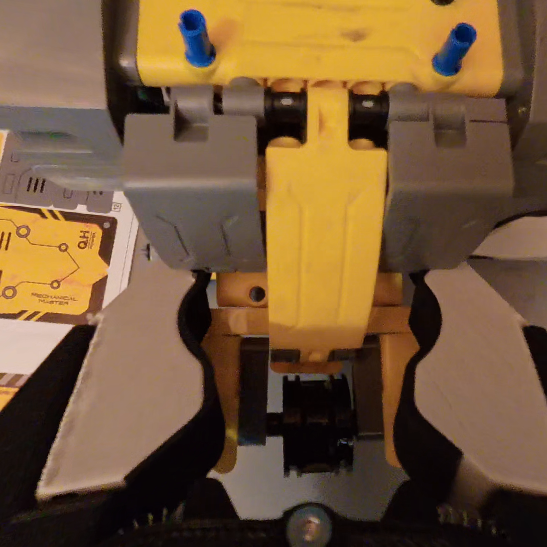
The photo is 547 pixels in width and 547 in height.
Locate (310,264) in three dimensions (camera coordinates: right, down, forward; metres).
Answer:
(0.009, -0.002, 0.085)

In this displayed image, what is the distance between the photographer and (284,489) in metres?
0.177

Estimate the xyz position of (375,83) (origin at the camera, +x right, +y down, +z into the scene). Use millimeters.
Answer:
(20, -36, 76)

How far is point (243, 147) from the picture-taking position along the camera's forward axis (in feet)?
0.238

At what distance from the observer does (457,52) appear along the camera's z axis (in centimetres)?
6.7

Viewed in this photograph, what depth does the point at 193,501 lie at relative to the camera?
6.0 centimetres

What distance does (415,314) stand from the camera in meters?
0.103

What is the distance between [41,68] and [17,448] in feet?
0.205

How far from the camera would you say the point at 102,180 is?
0.101 metres

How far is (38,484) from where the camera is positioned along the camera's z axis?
0.065 metres

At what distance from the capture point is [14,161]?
0.203 m

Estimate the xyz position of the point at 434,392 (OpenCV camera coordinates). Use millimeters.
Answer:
(31, 22, 72)

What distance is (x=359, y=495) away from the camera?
176 mm
